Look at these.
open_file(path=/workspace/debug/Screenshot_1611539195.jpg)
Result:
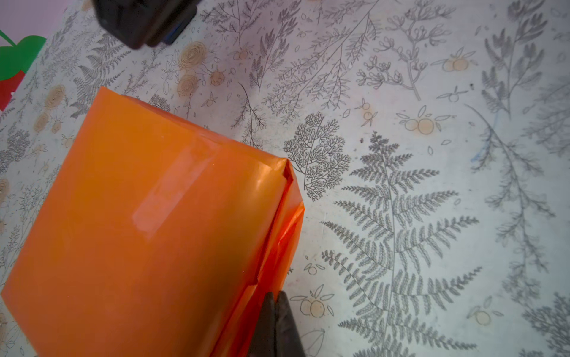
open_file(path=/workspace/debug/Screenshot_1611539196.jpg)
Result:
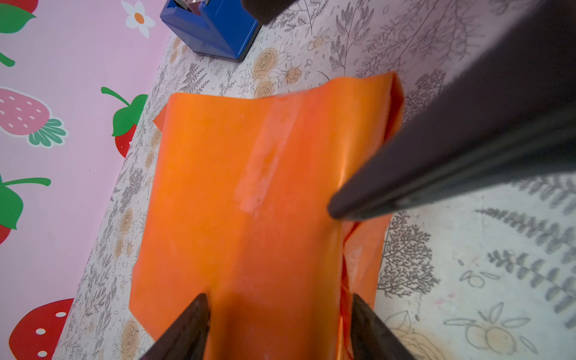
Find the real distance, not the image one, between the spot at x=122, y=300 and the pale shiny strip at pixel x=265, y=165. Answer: My estimate is 33.4 cm.
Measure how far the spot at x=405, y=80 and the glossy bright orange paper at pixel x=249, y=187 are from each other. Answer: Somewhere around 14.2 cm.
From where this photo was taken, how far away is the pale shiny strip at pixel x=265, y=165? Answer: It's about 9.8 cm away.
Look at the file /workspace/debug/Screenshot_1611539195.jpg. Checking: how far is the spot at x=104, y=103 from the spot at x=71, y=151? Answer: About 3.5 cm.
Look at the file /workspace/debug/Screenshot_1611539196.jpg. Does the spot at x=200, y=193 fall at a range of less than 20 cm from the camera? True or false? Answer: True
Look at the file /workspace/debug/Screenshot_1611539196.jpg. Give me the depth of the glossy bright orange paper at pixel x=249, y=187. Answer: That's 10.0 cm.
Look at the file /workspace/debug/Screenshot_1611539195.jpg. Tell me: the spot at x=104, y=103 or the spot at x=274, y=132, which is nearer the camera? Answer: The spot at x=104, y=103 sits closer.
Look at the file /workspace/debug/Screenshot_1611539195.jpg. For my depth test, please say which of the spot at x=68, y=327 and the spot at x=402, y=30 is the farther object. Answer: The spot at x=402, y=30 is further.
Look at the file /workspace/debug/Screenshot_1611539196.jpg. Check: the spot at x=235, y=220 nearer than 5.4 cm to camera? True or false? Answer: False
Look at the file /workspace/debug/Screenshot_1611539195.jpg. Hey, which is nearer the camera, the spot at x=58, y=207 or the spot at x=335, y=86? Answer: The nearer one is the spot at x=58, y=207.
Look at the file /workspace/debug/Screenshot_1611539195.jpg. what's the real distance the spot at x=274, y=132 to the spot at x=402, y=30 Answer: Close to 14.6 cm.
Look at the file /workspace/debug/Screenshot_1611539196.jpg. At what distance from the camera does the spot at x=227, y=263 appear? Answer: It's 9.6 cm away.
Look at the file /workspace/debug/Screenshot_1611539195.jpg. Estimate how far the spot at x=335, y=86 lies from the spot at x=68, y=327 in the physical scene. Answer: The distance is about 24.0 cm.
